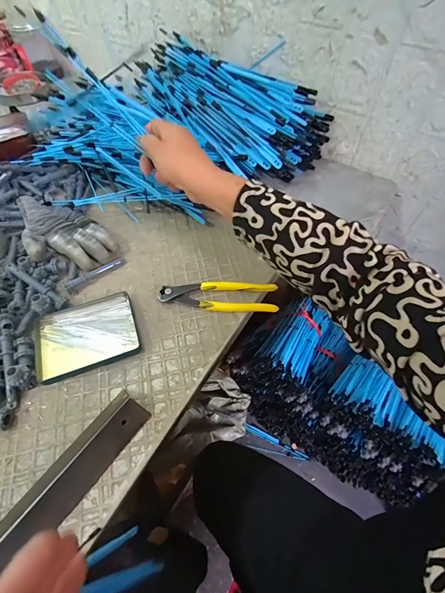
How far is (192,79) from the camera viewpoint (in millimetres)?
531

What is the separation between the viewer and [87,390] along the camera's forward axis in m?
0.373

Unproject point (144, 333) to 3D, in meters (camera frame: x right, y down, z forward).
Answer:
(-0.105, 0.050, 0.410)

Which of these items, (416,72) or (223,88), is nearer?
(416,72)

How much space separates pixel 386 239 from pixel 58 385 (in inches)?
26.01

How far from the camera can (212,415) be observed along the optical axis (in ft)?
3.104

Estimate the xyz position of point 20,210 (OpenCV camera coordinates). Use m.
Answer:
(-0.331, -0.141, 0.499)

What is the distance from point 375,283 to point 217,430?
781mm

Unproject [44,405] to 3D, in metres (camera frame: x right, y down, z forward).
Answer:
(-0.211, 0.129, 0.362)

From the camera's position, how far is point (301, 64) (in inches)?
20.18

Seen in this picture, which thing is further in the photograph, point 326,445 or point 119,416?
point 326,445

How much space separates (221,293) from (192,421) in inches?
25.13

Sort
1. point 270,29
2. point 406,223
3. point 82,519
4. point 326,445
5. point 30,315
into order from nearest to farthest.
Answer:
point 82,519, point 30,315, point 270,29, point 406,223, point 326,445

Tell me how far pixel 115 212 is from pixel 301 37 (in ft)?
1.365

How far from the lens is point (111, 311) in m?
0.428

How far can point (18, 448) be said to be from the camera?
0.336m

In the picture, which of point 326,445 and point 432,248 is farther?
point 326,445

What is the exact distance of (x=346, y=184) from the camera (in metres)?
0.563

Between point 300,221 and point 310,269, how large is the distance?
0.050m

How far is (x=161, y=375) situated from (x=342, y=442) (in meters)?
0.616

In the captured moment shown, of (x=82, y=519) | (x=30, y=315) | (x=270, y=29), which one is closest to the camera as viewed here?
(x=82, y=519)

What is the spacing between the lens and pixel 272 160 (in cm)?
49.9

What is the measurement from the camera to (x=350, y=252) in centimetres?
28.9
